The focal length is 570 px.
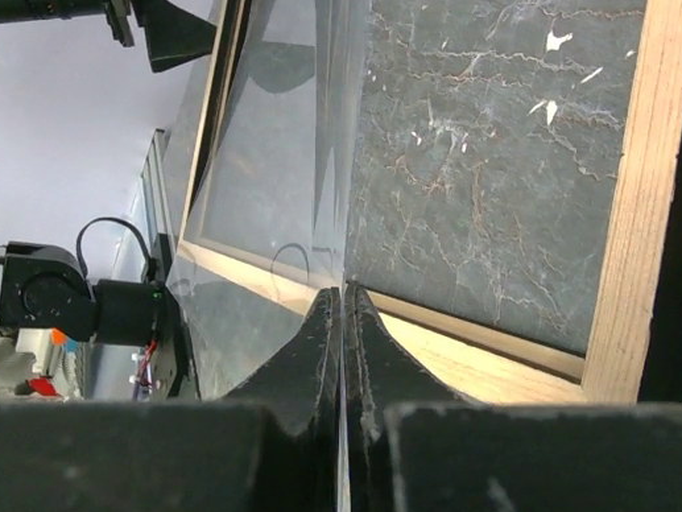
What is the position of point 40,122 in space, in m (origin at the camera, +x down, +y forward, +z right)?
(-0.171, 0.724, -0.384)

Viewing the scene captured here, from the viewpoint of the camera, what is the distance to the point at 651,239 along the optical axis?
0.14 metres

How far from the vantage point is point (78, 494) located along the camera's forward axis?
0.03 meters

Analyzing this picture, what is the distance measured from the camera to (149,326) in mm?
545

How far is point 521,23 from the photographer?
20.6 cm

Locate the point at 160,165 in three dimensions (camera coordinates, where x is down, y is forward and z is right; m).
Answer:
(-0.114, 0.716, -0.227)

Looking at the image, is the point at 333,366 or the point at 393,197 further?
the point at 393,197

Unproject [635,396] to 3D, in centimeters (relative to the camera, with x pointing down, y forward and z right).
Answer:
(3.4, 13.8, 7.1)

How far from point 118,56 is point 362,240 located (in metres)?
0.56

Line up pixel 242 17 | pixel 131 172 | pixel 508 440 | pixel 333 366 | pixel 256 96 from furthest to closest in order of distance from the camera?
1. pixel 131 172
2. pixel 242 17
3. pixel 256 96
4. pixel 333 366
5. pixel 508 440

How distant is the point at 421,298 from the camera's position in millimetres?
236

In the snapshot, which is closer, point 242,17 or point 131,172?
point 242,17

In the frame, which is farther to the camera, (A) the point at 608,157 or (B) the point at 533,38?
(B) the point at 533,38

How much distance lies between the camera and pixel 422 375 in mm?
90

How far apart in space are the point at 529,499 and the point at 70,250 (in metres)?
0.92

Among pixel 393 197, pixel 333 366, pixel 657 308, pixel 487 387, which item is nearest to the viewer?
pixel 333 366

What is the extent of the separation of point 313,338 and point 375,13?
0.808 feet

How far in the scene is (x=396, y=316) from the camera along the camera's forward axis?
0.25m

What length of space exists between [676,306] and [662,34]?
0.220 feet

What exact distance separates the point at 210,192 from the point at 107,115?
1.072 feet

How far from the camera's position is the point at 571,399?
0.525 feet

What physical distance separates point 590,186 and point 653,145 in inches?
1.33

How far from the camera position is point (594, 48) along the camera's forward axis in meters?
0.18
